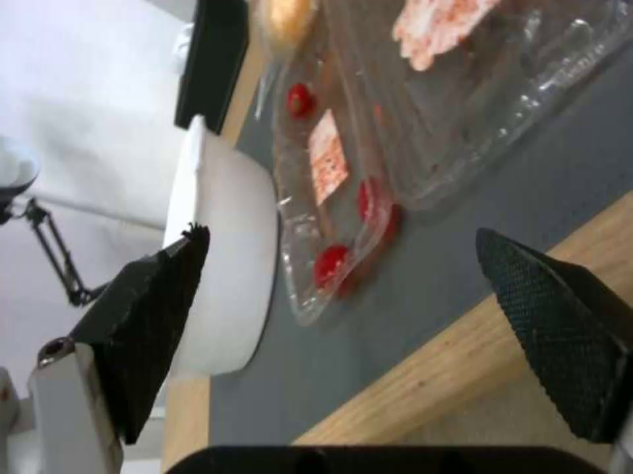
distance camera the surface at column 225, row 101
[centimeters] 69.4 cm
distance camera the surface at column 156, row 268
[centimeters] 9.4 cm
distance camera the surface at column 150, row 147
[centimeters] 85.1 cm
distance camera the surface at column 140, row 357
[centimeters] 8.2 cm
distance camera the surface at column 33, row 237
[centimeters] 88.7 cm
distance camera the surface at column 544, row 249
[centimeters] 12.3 cm
